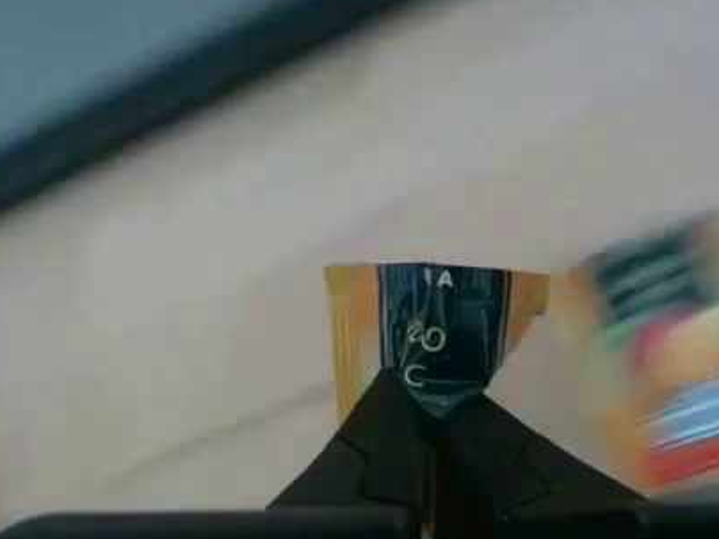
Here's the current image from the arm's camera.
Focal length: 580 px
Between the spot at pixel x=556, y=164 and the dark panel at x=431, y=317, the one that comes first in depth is the dark panel at x=431, y=317.
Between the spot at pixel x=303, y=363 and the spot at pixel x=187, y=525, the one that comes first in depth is the spot at pixel x=187, y=525.
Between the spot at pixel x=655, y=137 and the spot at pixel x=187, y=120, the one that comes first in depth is the spot at pixel x=655, y=137.
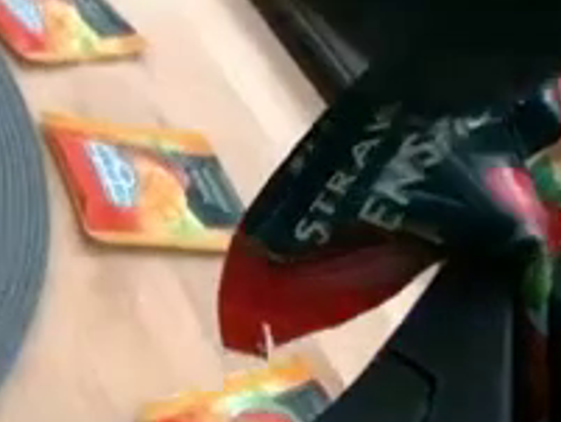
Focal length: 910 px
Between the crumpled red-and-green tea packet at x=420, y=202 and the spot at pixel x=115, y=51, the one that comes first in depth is the crumpled red-and-green tea packet at x=420, y=202.
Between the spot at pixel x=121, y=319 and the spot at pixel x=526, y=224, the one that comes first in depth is the spot at pixel x=526, y=224.
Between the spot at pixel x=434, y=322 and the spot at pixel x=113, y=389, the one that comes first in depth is the spot at pixel x=434, y=322.
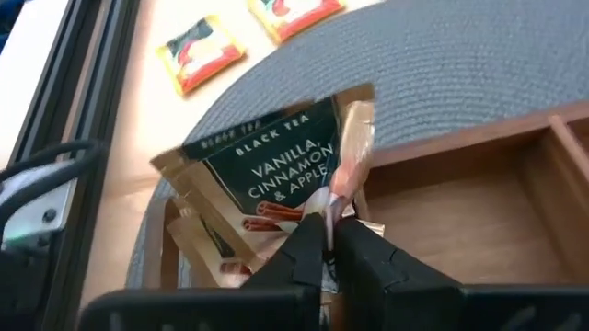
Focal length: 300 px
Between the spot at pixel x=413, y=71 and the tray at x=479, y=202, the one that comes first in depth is the tray at x=479, y=202.
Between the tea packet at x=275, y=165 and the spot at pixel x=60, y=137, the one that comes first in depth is the tea packet at x=275, y=165.
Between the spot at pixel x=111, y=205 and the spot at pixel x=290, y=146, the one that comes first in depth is the spot at pixel x=290, y=146.
